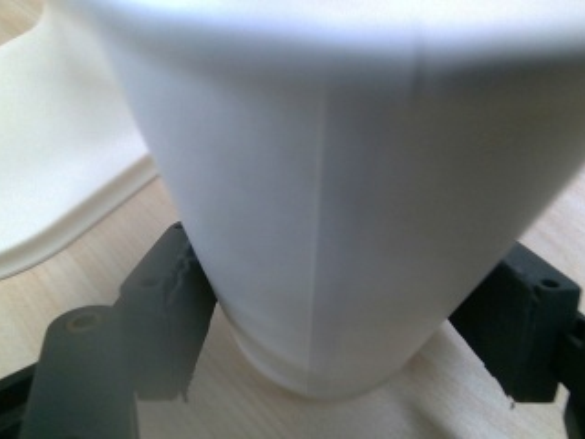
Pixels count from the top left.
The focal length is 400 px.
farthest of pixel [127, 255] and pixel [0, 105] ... Pixel [0, 105]
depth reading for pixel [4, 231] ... 12cm
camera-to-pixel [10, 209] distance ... 13cm
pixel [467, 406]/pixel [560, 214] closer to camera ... Pixel [467, 406]
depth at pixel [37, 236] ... 12cm
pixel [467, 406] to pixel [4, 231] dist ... 14cm
